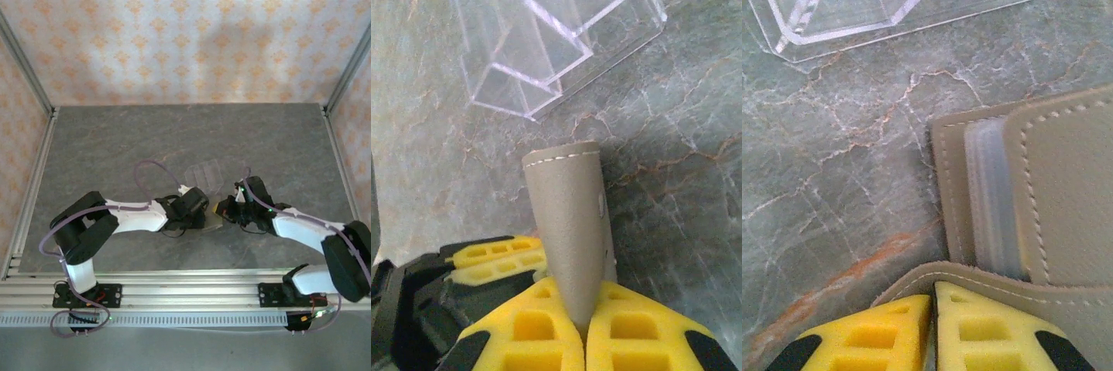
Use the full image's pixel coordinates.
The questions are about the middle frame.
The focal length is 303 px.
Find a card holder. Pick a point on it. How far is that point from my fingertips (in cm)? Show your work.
Where the fingertips would meet: pixel (586, 296), depth: about 9.3 cm
Card holder: pixel (566, 224), depth: about 6.8 cm
Forward = object depth - fingertip depth = 6.8 - 9.3 = -2.5 cm
Right of the fingertips: about -0.4 cm
Down from the fingertips: about -2.6 cm
Distance = sqrt(forward^2 + right^2 + down^2) = sqrt((-2.5)^2 + (-0.4)^2 + (-2.6)^2) = 3.6 cm
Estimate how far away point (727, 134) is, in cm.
10.5
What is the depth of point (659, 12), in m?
0.12
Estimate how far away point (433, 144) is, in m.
0.30
